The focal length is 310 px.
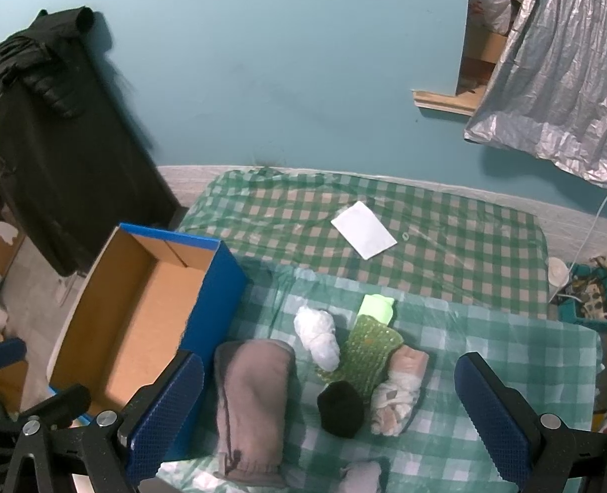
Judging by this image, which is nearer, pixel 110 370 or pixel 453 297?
pixel 110 370

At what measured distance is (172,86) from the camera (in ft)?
2.72

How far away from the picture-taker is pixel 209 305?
393mm

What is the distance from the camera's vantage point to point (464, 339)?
379mm

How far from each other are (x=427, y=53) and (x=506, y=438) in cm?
74.7

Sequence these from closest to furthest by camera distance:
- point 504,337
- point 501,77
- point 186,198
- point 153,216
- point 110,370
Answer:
point 504,337 → point 110,370 → point 501,77 → point 153,216 → point 186,198

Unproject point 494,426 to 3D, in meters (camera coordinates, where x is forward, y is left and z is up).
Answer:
(0.067, -0.056, -0.053)

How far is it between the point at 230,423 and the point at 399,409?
21.1 centimetres

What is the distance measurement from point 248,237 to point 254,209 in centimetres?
12.4

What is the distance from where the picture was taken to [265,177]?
1.05 meters

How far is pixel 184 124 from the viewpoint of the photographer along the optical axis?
965mm

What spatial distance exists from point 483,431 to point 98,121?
121.0cm

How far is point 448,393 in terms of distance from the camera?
0.34m

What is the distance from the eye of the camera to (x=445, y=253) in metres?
0.83

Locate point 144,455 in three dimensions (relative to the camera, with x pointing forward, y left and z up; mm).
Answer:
(61, 45, -55)

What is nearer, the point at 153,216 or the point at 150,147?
the point at 150,147

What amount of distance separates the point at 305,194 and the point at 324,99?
1.116ft

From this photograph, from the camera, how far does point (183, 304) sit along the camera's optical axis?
48.4 cm

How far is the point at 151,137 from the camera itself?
3.460 ft

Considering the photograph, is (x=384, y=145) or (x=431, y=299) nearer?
(x=431, y=299)

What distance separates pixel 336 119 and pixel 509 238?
2.071 feet

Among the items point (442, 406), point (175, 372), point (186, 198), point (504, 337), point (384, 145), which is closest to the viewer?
point (175, 372)

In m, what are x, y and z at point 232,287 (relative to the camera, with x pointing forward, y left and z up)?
(0.442, 0.105, -0.060)
